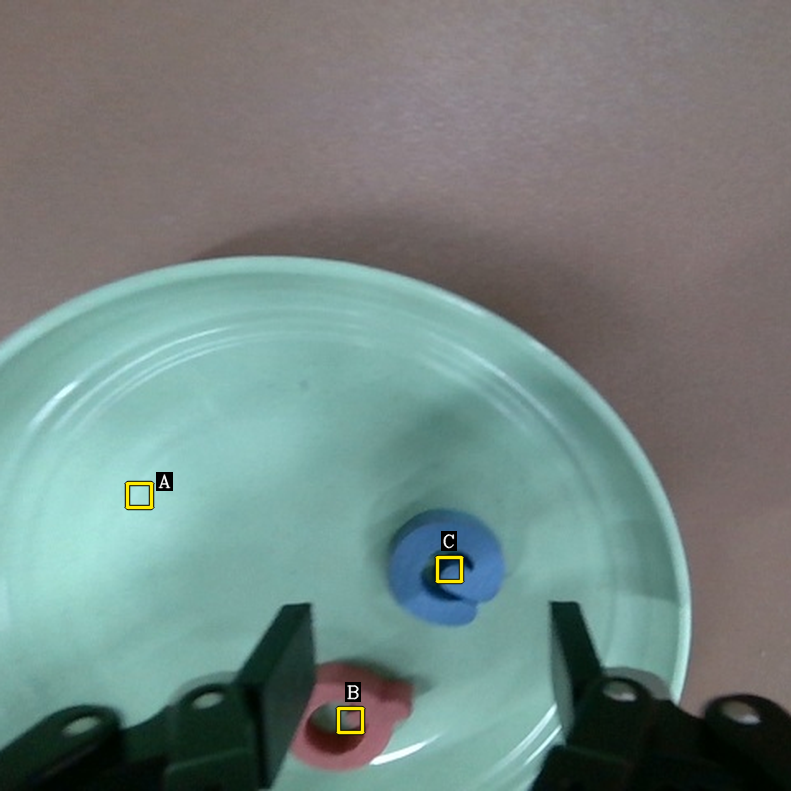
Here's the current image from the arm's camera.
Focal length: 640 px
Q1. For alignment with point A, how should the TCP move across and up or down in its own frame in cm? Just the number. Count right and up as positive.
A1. -7.7, 3.3

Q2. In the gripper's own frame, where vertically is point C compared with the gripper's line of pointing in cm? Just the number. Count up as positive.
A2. 1.2

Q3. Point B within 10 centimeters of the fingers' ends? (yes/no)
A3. Yes.

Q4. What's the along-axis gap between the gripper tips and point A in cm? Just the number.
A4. 0.9

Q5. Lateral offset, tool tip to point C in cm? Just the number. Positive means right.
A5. 0.5

